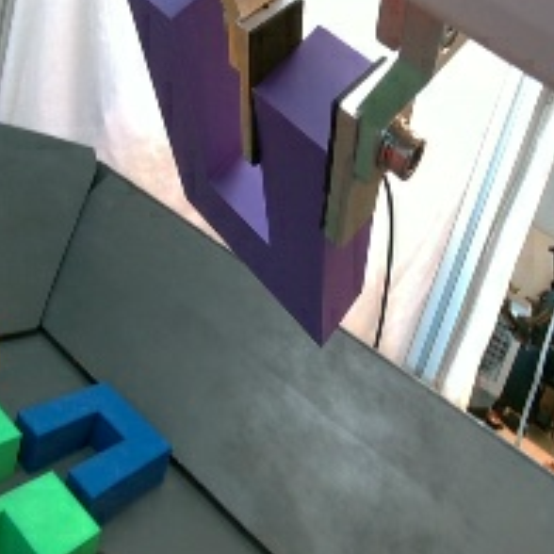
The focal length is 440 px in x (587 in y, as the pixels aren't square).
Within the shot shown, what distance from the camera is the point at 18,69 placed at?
29.74 inches

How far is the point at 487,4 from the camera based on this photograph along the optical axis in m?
0.066

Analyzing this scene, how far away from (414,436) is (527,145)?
0.956 feet

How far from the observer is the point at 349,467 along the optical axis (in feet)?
1.478

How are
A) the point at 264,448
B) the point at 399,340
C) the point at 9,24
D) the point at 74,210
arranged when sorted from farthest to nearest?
the point at 9,24
the point at 74,210
the point at 399,340
the point at 264,448

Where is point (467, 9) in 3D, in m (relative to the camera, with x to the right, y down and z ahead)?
(0.030, -0.032, 0.069)

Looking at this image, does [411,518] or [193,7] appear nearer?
[193,7]

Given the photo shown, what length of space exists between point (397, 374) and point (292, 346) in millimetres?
120

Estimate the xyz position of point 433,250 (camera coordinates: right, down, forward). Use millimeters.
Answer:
(204, -26, 575)

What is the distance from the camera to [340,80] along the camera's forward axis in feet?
0.430

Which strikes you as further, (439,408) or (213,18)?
(439,408)

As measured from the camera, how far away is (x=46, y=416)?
398 millimetres

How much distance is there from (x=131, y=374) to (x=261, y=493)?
0.186 meters

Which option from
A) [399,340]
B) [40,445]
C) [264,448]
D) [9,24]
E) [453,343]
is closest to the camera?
[40,445]

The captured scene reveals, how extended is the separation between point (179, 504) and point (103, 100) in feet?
1.802

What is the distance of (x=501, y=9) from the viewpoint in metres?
0.065

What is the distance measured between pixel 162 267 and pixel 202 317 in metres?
0.086

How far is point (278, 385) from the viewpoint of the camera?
0.496m

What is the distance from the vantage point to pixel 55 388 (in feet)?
1.592

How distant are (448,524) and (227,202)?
354 mm

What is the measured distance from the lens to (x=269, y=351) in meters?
0.516

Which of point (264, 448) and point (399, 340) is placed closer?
point (264, 448)

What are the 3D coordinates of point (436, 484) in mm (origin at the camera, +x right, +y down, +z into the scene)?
(158, 154, 438)
